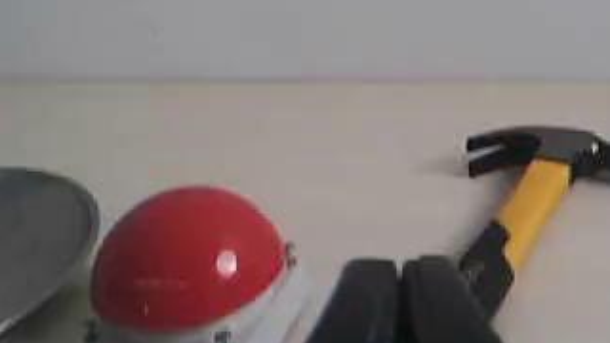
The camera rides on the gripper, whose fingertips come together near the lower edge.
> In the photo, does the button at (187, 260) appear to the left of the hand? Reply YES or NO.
YES.
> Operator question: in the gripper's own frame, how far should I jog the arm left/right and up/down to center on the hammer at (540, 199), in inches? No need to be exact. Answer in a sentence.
Move 3 inches right and 7 inches down.
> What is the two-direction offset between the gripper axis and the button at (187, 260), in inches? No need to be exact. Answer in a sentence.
You'd move 4 inches left and 6 inches down.
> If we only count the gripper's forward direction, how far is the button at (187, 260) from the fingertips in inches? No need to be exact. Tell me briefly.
Approx. 11 inches.
